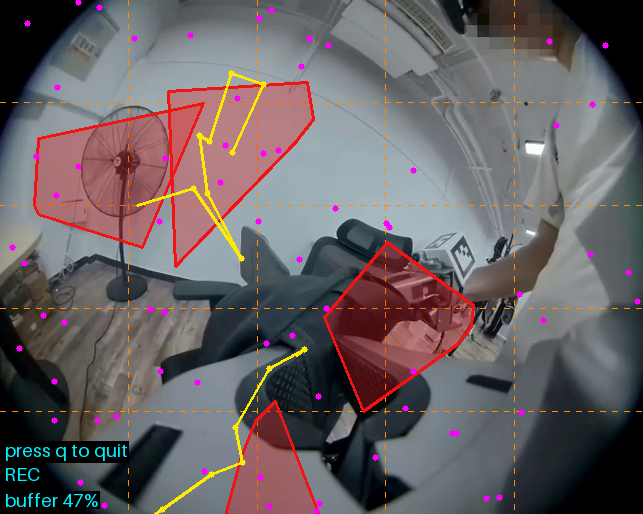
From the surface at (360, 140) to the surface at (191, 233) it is 188cm.
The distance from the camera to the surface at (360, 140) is 131cm.
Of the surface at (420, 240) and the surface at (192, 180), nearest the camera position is the surface at (192, 180).
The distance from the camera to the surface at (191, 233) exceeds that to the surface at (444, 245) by 91cm.
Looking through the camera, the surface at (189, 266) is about 120cm away.
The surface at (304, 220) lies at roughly 145cm from the camera.
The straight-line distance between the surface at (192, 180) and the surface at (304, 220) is 109cm.
